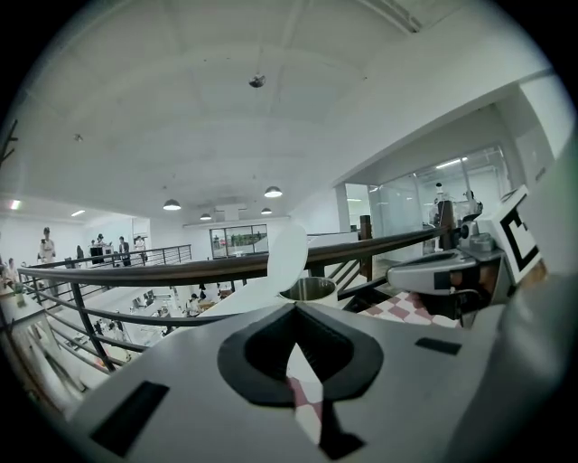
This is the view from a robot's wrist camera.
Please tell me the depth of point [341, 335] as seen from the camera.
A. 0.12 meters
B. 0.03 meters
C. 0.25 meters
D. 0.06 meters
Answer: D
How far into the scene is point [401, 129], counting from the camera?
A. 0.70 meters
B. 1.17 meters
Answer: B
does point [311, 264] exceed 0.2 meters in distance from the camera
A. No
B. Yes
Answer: B
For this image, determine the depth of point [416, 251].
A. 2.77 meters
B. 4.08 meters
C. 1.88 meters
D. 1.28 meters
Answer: A
